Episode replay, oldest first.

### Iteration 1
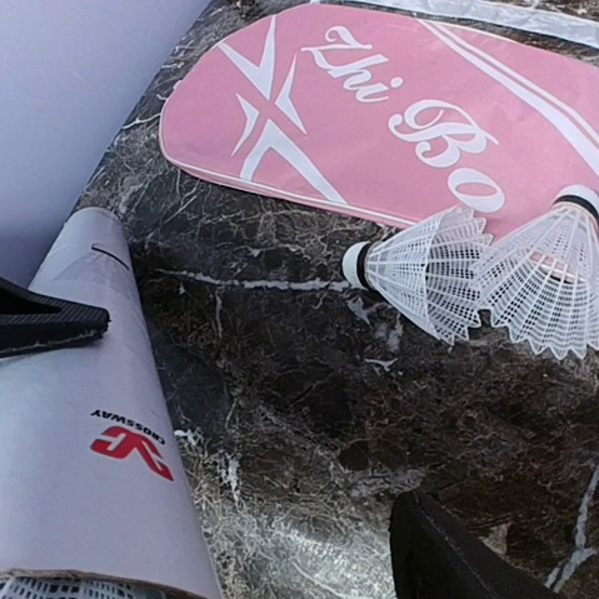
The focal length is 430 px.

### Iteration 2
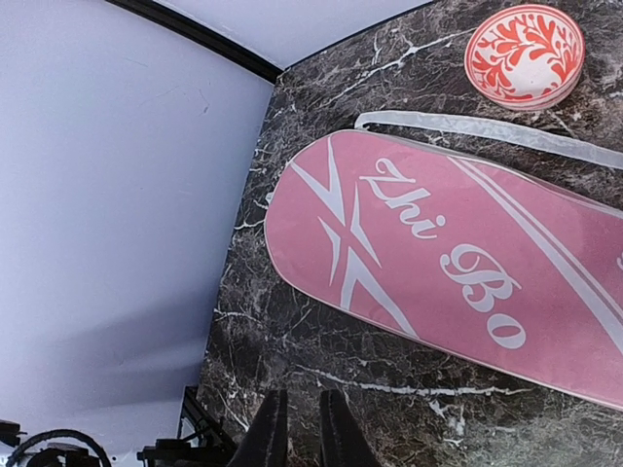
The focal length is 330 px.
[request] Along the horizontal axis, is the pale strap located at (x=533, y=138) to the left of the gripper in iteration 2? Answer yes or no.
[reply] no
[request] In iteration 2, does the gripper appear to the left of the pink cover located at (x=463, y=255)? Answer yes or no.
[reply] yes
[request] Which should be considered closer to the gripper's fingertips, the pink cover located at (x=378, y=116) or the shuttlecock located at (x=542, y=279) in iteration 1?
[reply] shuttlecock
